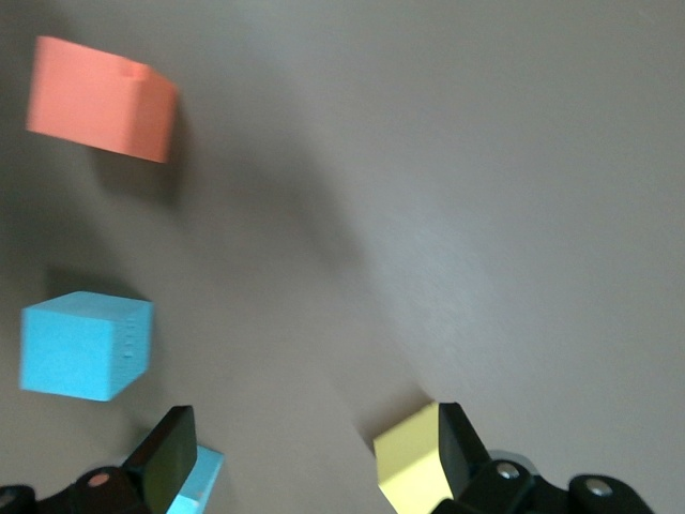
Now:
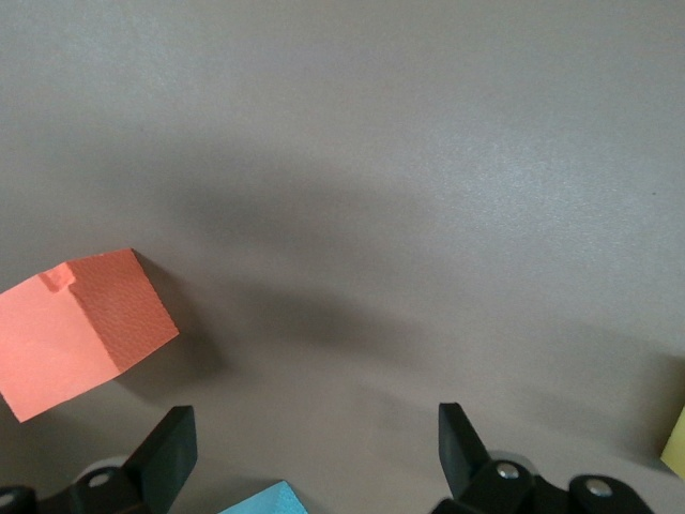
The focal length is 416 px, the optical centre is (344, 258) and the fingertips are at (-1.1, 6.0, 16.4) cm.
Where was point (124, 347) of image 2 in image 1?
[136, 141]
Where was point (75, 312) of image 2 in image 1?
[125, 97]
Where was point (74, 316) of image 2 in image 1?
[124, 99]
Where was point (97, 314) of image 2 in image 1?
[139, 110]
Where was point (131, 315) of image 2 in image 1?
[151, 127]
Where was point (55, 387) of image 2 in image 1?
[74, 127]
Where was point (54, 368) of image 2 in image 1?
[83, 117]
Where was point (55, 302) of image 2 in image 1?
[118, 81]
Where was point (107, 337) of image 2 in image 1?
[131, 127]
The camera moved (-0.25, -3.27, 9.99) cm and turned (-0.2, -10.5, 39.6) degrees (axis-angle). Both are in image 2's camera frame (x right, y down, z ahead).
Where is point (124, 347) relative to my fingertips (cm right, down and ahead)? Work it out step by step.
In image 1: (136, 141)
Lens distortion: small
Without the rotation = (136, 141) rotated by (0.2, 10.5, -39.6) degrees = (195, 272)
Disparity in y = 272 - 347 = -75 px
Pixels from centre = 272 - 258 = 14 px
Depth = (focal length × move down - pixels from centre × move ahead) / disparity = (416 × (-3.27) - 14 × 9.99) / (-75) = (-1360.32 - 139.86) / (-75) = -1500.18 / (-75) = 20.0 cm
Right of the camera = (x - centre x) × depth / focal length = (124 - 344) × 20.0 / 416 = -10.6 cm
Down from the camera = (y - centre y) × depth / focal length = (347 - 258) × 20.0 / 416 = 4.3 cm
From the fingertips = (right, down, depth) - fingertips = (-10.6, 4.3, 20.0) - (-1.1, 6.0, 16.4) = (-9.5, -1.7, 3.6) cm
Between the fingers? no
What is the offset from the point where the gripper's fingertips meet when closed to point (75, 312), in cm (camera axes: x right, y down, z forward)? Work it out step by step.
In image 1: (125, 97)
Lens distortion: small
Without the rotation = (125, 97) rotated by (0.2, 10.5, -39.6) degrees = (163, 247)
Disparity in x = 163 - 75 = 88 px
Pixels from centre = 163 - 344 = -181 px
Depth = (focal length × move right - pixels from centre × move ahead) / disparity = (416 × (-0.25) - (-181) × 9.99) / 88 = (-104 - (-1808.19)) / 88 = 1704.19 / 88 = 19.4 cm
Right of the camera ≈ -12.7 cm
Down from the camera ≈ 2.5 cm
From the fingertips = (right, down, depth) - fingertips = (-12.7, 2.5, 19.4) - (-1.1, 6.0, 16.4) = (-11.6, -3.5, 3.0) cm
Between the fingers? no
